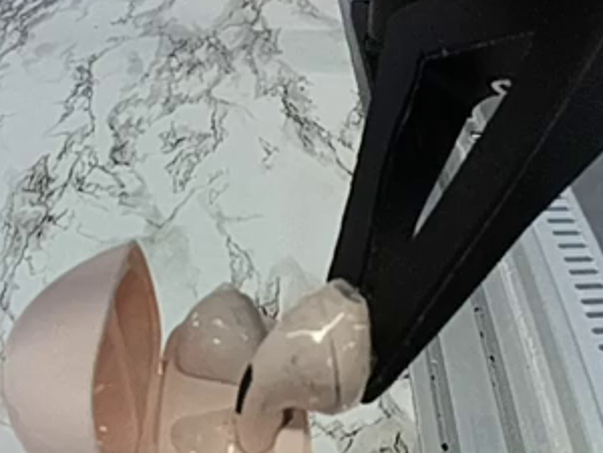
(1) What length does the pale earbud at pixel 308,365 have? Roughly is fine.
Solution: approx. 0.02 m
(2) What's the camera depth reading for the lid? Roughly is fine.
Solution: approx. 0.07 m
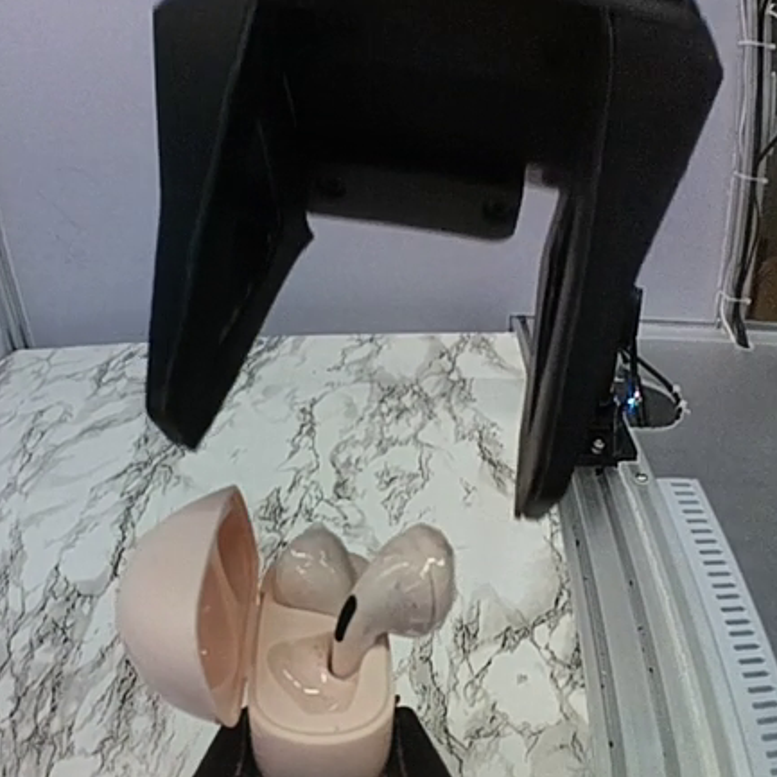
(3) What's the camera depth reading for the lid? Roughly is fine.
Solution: approx. 0.07 m
